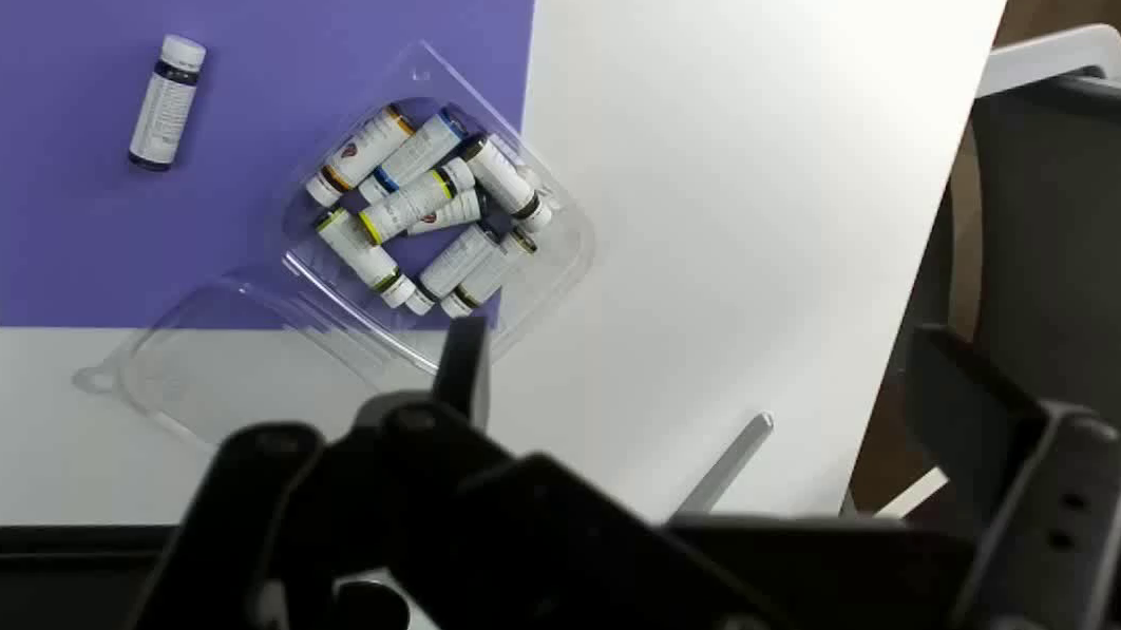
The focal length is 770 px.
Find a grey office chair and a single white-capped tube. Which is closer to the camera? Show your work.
Grey office chair: at (1089, 226), depth ≈ 78.7 cm
Single white-capped tube: at (165, 113), depth ≈ 45.1 cm
Depths: 45.1 < 78.7
Closer: single white-capped tube
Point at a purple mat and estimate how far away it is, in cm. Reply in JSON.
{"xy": [87, 237], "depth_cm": 48.9}
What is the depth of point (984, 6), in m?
0.596
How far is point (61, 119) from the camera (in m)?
0.459
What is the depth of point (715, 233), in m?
0.612
